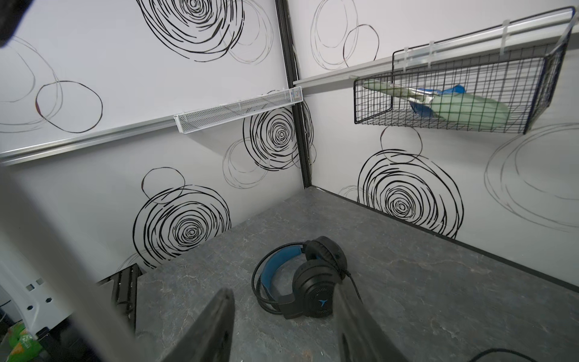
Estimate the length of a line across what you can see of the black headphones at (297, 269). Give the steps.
True size ≈ 18.8 cm
Endpoints: (288, 243), (315, 317)
Size in the image = √((315 - 288)² + (317 - 243)²) = 79 px
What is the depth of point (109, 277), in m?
0.629
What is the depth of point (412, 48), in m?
0.449
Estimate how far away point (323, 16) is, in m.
0.650
